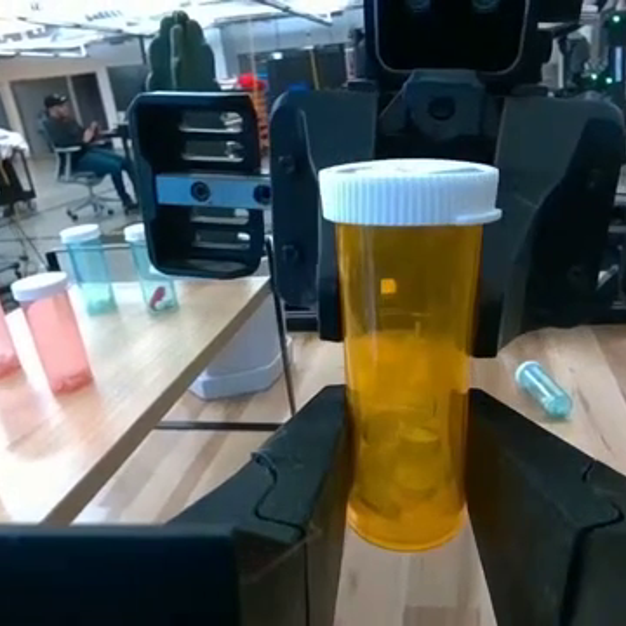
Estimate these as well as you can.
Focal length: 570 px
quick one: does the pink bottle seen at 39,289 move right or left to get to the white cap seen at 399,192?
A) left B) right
B
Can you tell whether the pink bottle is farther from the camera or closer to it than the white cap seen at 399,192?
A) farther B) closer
A
